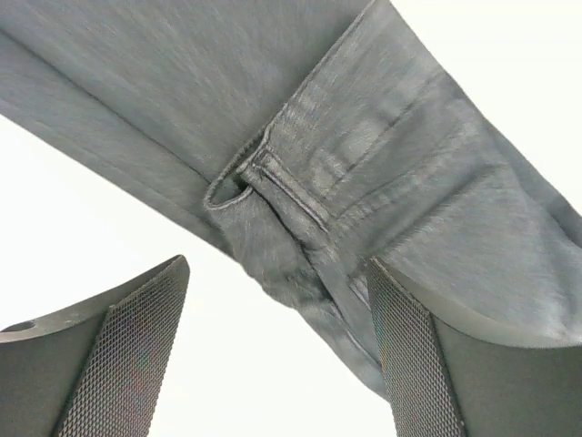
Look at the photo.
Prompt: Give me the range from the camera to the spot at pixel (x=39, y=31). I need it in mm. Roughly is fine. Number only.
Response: 200

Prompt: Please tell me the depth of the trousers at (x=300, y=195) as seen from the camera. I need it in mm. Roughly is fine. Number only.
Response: 245

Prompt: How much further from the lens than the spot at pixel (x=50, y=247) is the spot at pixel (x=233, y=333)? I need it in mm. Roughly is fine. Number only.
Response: 36

